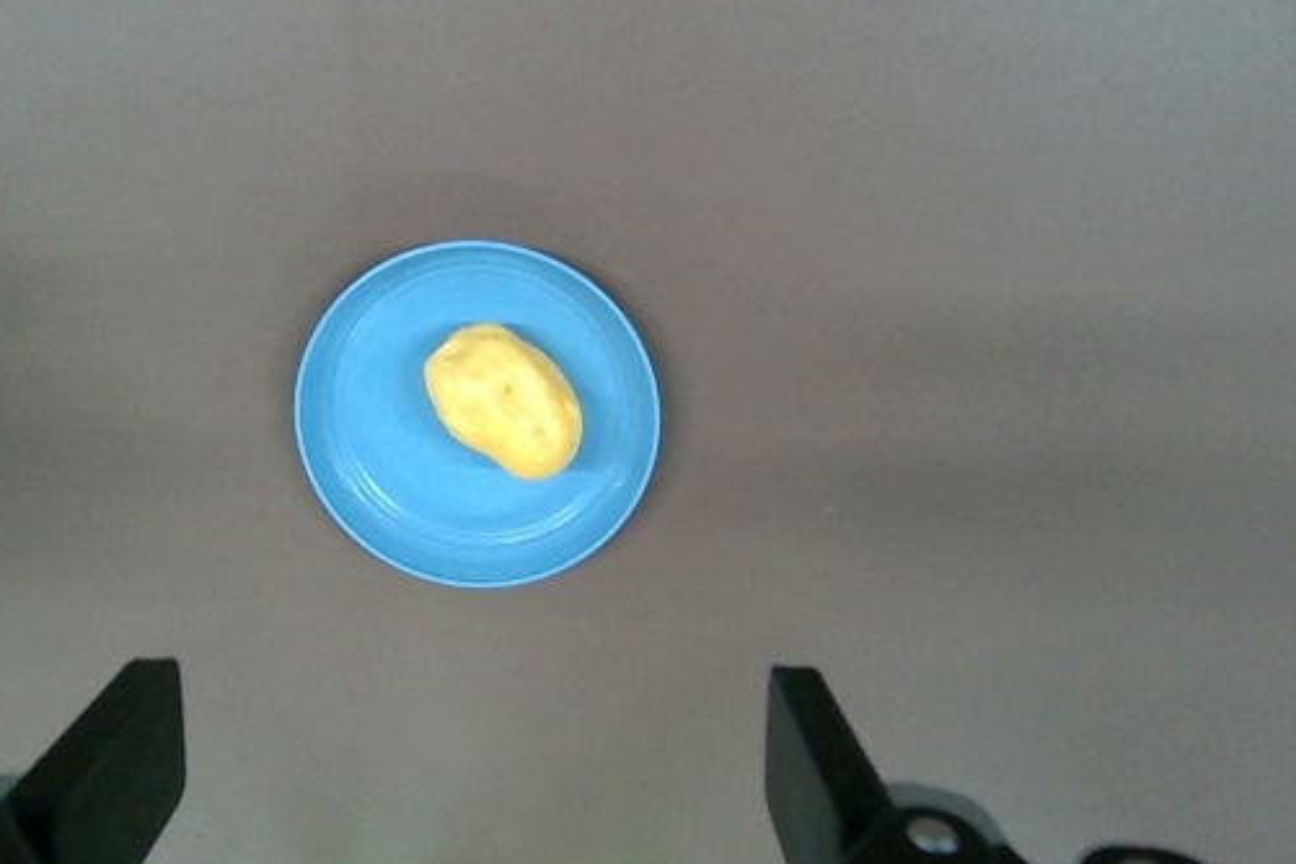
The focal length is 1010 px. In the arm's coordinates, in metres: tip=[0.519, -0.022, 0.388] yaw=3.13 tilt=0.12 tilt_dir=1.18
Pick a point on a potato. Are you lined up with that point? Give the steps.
Potato: pixel (500, 391)
Going straight down, the gripper lands at: (552, 278)
Gap right in the image ~ -0.025 m
Gap up in the image ~ -0.049 m
Image right, in the arm's axes = (cos(yaw), sin(yaw)) = (cos(3.13), sin(3.13)) = (-1.000, 0.012)
Image up, in the arm's axes = (-sin(yaw), cos(yaw)) = (-0.012, -1.000)
Move = gap right * image right + gap up * image up = -0.025 * (-1.000, 0.012) + (-0.049) * (-0.012, -1.000) = (0.026, 0.049) m
Goal = tip + move = (0.519, -0.022) + (0.026, 0.049) = (0.545, 0.027) m
Length of the move = sqrt(0.026**2 + 0.049**2) = 0.055 m
Lined up (within 0.02 m)? 0.055 >= 0.02, so no
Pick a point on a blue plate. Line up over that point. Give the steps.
Blue plate: pixel (415, 495)
Going straight down, the gripper lands at: (552, 278)
Gap right in the image ~ -0.080 m
Gap up in the image ~ -0.127 m
Image right, in the arm's axes = (cos(yaw), sin(yaw)) = (cos(3.13), sin(3.13)) = (-1.000, 0.012)
Image up, in the arm's axes = (-sin(yaw), cos(yaw)) = (-0.012, -1.000)
Move = gap right * image right + gap up * image up = -0.080 * (-1.000, 0.012) + (-0.127) * (-0.012, -1.000) = (0.082, 0.126) m
Goal = tip + move = (0.519, -0.022) + (0.082, 0.126) = (0.601, 0.104) m
Length of the move = sqrt(0.082**2 + 0.126**2) = 0.150 m
Lined up before the move (within 0.02 m)? 0.150 >= 0.02, so no
